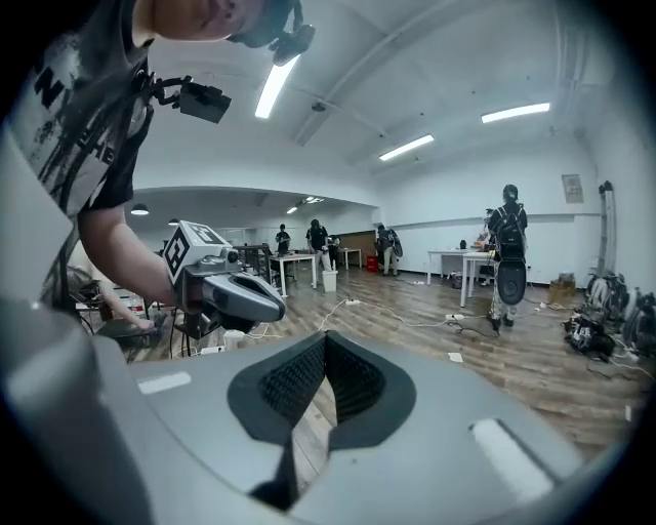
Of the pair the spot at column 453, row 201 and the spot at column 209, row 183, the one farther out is the spot at column 453, row 201.
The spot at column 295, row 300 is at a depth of 2.60 m.
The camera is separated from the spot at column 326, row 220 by 6.57 m.
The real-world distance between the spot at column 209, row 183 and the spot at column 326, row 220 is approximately 4.88 m.
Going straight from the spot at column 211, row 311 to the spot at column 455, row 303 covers 2.92 m.
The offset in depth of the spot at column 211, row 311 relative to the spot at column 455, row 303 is -1.81 m.
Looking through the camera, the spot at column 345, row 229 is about 6.43 m away.
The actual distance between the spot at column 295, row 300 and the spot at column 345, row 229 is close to 4.48 m.
